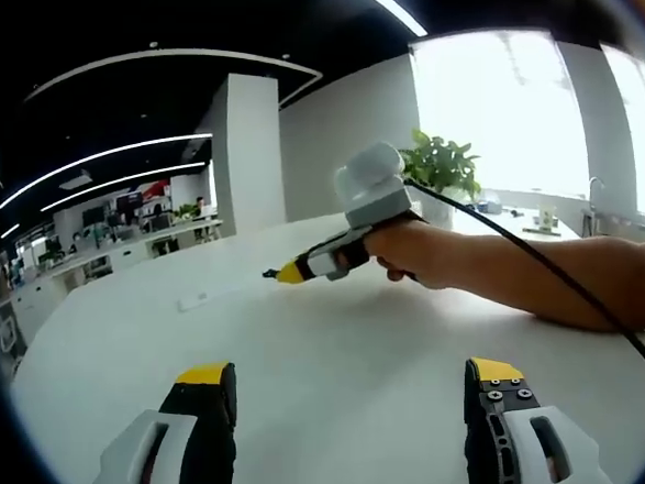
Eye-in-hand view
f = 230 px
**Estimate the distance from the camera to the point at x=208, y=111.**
Around 3.32 m.

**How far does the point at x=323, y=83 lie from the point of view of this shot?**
Around 2.76 m.

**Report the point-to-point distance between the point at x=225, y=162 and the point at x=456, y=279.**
Around 2.64 m.

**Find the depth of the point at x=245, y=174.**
Around 2.44 m.

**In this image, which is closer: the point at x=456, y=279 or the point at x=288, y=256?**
The point at x=456, y=279.

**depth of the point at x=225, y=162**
Around 2.34 m.

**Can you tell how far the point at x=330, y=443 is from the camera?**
Around 0.10 m.

